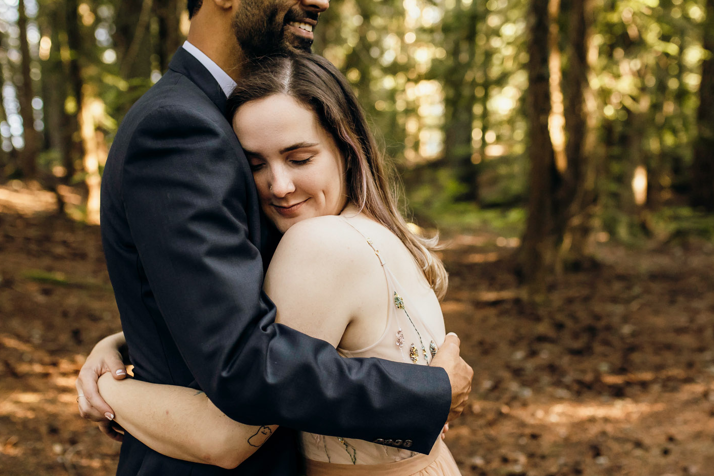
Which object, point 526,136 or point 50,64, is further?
point 50,64

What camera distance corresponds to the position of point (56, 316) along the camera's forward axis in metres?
6.63

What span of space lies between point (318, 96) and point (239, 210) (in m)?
0.42

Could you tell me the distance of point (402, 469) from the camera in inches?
67.1

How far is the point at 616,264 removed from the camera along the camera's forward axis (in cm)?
929

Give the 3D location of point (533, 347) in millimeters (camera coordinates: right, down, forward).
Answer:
(2047, 1268, 7004)

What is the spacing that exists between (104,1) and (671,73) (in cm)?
1231

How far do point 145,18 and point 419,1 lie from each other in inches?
606

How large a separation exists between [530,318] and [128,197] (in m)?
6.98

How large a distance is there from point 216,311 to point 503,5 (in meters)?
13.7

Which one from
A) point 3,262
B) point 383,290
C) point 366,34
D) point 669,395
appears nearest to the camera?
point 383,290

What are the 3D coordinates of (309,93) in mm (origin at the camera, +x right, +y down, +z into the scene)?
(-122, -380, 1641)

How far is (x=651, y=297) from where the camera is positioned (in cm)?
809

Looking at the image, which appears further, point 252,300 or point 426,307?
point 426,307

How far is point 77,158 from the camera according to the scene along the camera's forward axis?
14593 millimetres

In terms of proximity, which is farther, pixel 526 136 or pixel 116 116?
pixel 526 136

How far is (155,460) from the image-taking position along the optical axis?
5.08 ft

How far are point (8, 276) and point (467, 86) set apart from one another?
7.50 m

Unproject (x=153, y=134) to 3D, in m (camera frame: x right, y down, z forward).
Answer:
(-0.45, -0.23, 1.39)

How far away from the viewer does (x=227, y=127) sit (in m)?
1.52

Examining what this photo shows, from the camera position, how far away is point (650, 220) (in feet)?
35.9

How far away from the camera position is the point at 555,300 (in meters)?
8.12

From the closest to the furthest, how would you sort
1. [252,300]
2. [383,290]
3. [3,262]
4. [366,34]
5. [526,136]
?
[252,300] → [383,290] → [3,262] → [526,136] → [366,34]
